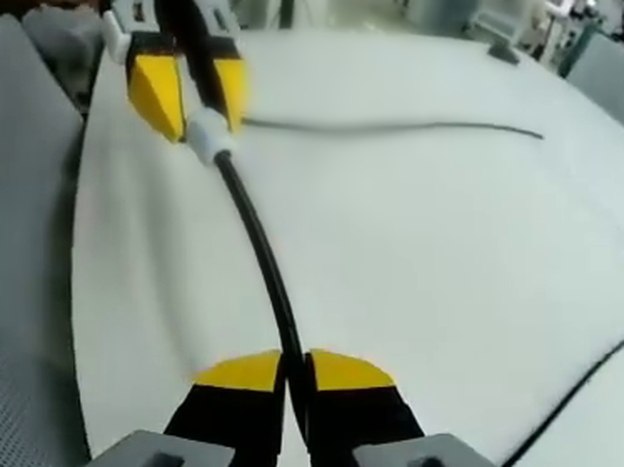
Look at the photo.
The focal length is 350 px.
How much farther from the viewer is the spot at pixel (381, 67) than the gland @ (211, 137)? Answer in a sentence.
With the gland @ (211, 137) set to zero depth, the spot at pixel (381, 67) sits at 403mm.
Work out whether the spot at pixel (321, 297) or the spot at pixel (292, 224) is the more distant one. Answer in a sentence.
From the camera's viewpoint, the farther of the spot at pixel (321, 297) and the spot at pixel (292, 224) is the spot at pixel (292, 224).
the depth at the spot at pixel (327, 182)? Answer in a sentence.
The scene depth at the spot at pixel (327, 182) is 323mm.
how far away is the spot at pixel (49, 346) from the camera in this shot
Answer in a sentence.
Seen from the camera, the spot at pixel (49, 346) lies at a depth of 181mm.
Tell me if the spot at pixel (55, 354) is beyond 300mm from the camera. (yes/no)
No
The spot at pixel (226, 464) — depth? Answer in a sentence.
The spot at pixel (226, 464) lies at roughly 53mm from the camera.
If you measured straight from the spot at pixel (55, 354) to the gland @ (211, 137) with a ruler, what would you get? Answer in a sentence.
Between the spot at pixel (55, 354) and the gland @ (211, 137), the distance is 184mm.
